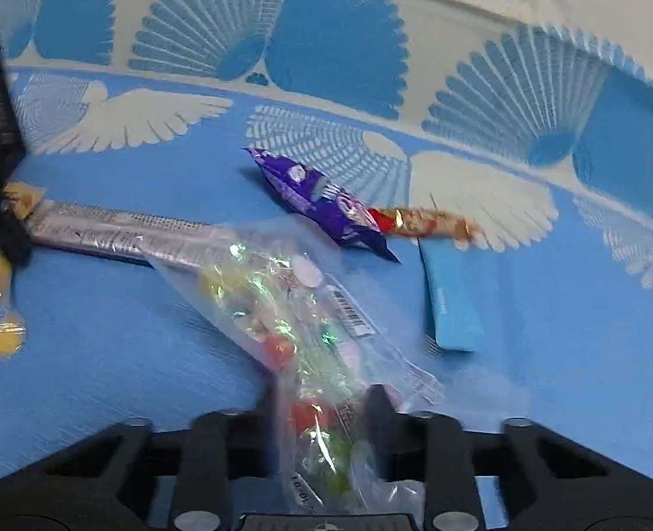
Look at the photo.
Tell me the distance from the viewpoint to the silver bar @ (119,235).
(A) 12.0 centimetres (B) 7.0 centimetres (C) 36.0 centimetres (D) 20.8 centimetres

D

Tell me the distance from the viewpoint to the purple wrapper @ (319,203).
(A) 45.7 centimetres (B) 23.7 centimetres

B

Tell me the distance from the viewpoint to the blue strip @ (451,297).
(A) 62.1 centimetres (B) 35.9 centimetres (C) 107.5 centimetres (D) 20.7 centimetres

D

